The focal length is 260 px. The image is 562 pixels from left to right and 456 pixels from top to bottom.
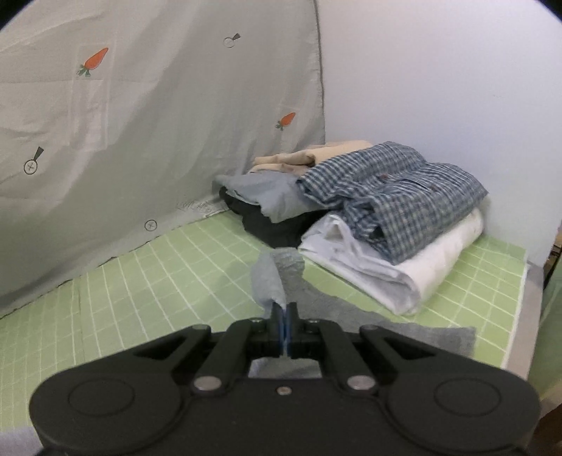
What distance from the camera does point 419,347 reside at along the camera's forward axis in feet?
0.22

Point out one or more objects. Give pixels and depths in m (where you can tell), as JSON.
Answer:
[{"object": "carrot-print sheet", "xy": [141, 140], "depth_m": 0.411}, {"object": "grey garment", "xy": [270, 281]}, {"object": "green grid mat", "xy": [158, 277], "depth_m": 0.363}, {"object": "blue checked shirt", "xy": [397, 196], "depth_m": 0.290}]

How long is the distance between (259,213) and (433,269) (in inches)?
11.26

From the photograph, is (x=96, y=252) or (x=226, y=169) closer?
(x=96, y=252)

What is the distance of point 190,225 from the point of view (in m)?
0.50

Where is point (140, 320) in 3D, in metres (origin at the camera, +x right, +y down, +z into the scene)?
(-0.188, 0.103, 0.289)

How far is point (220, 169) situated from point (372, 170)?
33.9cm

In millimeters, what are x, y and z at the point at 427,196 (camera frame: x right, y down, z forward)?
(183, -55, 304)

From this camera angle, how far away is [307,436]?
39 millimetres

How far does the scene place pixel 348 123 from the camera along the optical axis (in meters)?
0.60

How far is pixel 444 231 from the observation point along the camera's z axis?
12.74 inches

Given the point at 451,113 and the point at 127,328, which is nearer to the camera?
the point at 127,328

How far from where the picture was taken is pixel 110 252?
425mm

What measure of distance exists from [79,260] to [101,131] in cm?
24.6

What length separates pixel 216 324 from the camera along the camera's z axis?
0.953 ft

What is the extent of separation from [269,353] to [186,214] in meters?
0.50

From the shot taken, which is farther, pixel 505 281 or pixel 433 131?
pixel 433 131

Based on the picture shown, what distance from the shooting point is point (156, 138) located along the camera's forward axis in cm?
43.3
